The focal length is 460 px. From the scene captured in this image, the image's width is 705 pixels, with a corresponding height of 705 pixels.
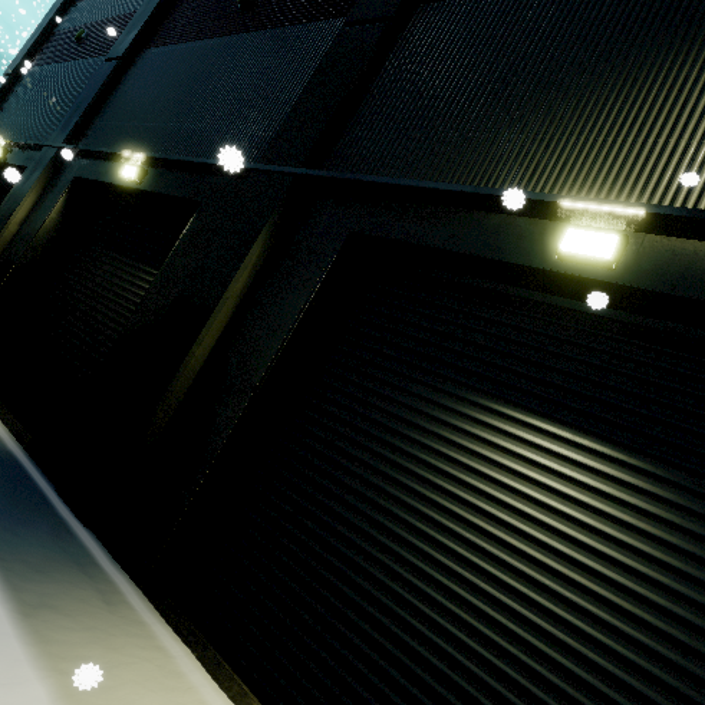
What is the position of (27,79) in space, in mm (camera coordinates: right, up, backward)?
(-10140, 8498, -15935)

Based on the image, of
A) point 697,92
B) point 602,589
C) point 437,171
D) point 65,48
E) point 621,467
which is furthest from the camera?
point 65,48

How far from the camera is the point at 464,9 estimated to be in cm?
605

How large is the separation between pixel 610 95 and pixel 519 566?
14.2ft

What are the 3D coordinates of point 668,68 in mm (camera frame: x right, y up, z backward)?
(2865, 2539, -4169)

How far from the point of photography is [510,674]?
3.08m

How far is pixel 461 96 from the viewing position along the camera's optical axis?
5396mm

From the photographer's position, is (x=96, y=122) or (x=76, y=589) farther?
(x=96, y=122)

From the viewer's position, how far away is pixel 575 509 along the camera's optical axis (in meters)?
3.32

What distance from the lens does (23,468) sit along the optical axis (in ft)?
19.6

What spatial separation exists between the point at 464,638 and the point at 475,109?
17.1 ft

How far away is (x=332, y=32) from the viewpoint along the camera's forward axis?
748cm

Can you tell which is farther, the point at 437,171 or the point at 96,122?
the point at 96,122

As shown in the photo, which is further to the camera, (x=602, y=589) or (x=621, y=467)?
(x=621, y=467)

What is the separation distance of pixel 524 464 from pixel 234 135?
6.75 m

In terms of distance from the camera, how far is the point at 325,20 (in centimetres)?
775

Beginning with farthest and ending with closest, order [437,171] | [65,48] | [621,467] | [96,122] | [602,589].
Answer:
[65,48]
[96,122]
[437,171]
[621,467]
[602,589]

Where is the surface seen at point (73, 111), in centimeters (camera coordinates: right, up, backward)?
(-637, 550, -1156)

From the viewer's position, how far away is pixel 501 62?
5299 millimetres

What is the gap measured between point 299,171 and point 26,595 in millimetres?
5089

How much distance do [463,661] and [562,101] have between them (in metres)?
5.16

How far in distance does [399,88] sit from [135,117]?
21.6 feet

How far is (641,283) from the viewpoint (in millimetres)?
3468
